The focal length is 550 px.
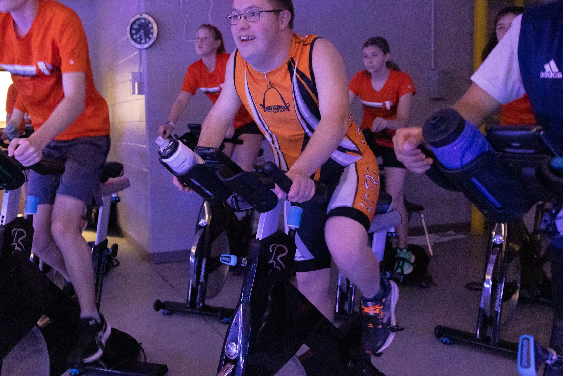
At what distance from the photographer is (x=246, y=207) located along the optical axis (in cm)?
140

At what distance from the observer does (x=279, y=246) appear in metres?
1.52

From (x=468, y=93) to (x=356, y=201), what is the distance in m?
0.58

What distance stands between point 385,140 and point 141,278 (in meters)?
2.02

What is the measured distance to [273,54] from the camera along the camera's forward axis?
1.81 metres

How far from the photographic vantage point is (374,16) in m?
5.13

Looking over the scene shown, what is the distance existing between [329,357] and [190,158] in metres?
0.88

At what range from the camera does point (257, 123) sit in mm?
2091

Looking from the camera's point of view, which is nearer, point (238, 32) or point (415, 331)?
point (238, 32)

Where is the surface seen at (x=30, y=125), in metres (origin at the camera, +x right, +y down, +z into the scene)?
(-2.13, -0.53, 4.48)

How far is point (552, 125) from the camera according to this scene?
51.5 inches

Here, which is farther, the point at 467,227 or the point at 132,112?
the point at 467,227

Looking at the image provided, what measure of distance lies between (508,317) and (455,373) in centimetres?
49

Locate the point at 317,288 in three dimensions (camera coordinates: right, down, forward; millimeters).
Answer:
(125, 358, 1979)

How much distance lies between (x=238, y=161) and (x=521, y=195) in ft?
9.55

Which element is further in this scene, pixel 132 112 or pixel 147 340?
pixel 132 112

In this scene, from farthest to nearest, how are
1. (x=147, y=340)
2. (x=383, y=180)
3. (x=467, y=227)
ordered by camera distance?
1. (x=467, y=227)
2. (x=383, y=180)
3. (x=147, y=340)

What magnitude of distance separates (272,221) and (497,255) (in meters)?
1.64

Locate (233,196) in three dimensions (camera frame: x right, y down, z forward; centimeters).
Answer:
(-12, 2, 136)

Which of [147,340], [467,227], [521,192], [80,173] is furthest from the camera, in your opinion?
[467,227]

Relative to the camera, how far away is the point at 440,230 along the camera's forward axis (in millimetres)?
5658

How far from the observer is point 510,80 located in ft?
4.43

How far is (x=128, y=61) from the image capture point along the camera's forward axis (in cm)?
472
